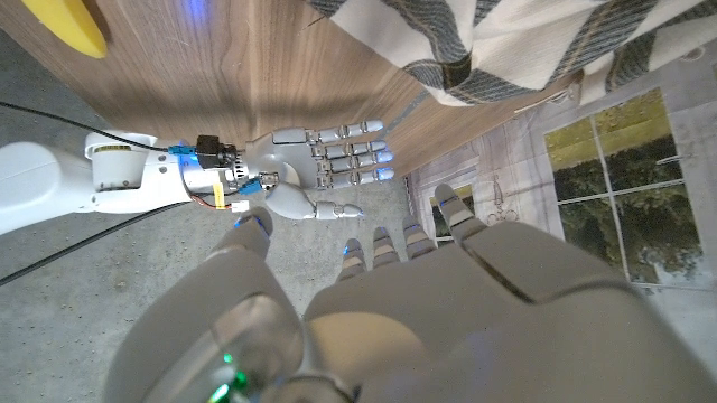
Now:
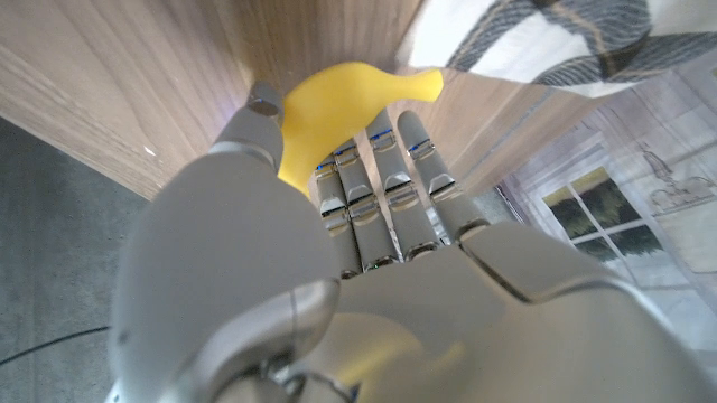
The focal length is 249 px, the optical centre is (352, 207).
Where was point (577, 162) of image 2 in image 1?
[458, 176]
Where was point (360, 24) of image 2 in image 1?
out of view
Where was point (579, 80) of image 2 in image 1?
[433, 82]
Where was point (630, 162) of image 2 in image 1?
[485, 187]
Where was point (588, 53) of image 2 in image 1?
[434, 58]
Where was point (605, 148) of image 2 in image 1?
[477, 170]
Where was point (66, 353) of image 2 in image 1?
out of view
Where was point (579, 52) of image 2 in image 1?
[430, 54]
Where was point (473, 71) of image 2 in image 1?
[334, 20]
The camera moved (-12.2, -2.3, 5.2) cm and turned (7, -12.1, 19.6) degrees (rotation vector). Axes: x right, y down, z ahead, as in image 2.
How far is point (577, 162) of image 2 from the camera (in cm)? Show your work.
In image 1: (458, 176)
Lens distortion: small
Corrected for the turn = (458, 176) rotated by (-7, 12.1, -19.6) degrees = (510, 158)
Disparity in x = 510 − 577 = -67 px
Pixels from centre = 510 − 352 = 158 px
Depth = (focal length × move right − pixels from centre × move ahead) ÷ disparity = (249 × (-12.2) − 158 × 5.2) ÷ (-67) = (-3037.8 − 821.6) ÷ (-67) = -3859.4 ÷ (-67) = 57.6 cm
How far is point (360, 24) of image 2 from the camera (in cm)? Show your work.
In image 1: out of view, so can't triangulate
Estimated depth ≈ 14.3 cm
